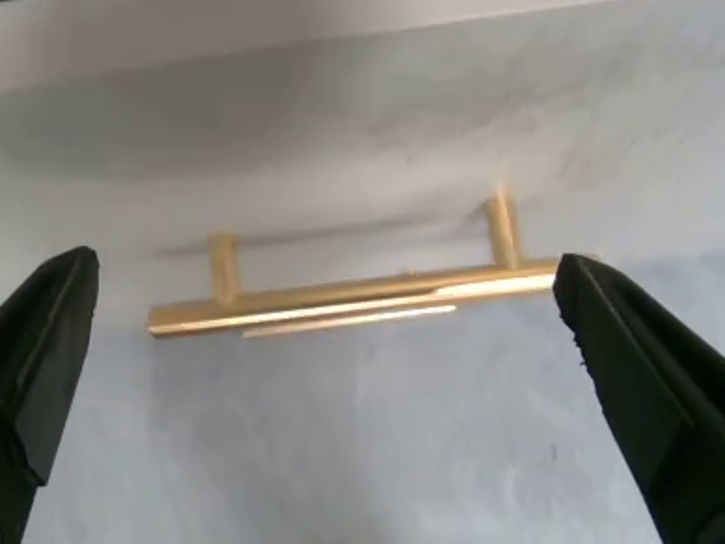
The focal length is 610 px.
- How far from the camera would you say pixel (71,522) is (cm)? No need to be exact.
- around 64 cm
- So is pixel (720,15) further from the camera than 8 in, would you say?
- no
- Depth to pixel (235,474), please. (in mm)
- around 653 mm
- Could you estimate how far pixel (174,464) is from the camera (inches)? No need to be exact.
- around 26 in
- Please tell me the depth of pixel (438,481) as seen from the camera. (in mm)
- around 656 mm
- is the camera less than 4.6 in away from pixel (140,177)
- no
